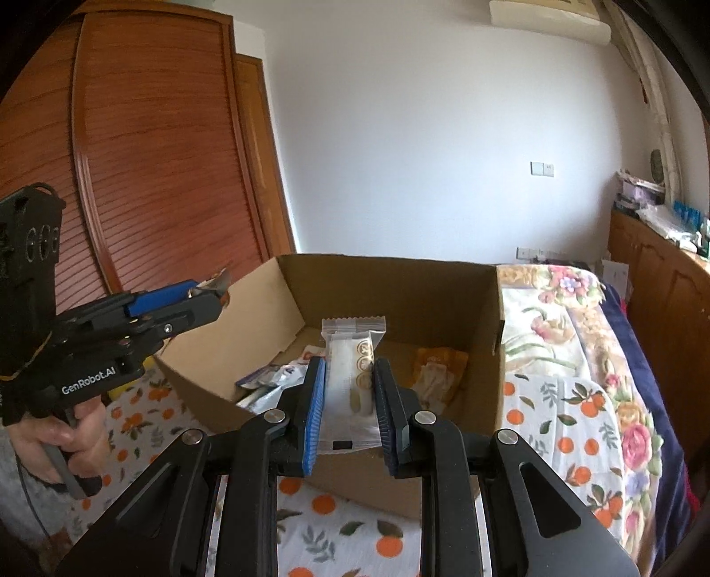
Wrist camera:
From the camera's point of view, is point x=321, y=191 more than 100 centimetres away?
Yes.
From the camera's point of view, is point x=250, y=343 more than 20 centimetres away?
Yes.
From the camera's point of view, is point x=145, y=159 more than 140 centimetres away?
No.
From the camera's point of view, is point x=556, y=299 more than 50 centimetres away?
Yes.
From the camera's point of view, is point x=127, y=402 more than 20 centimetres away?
Yes.
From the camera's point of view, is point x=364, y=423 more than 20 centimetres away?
No.
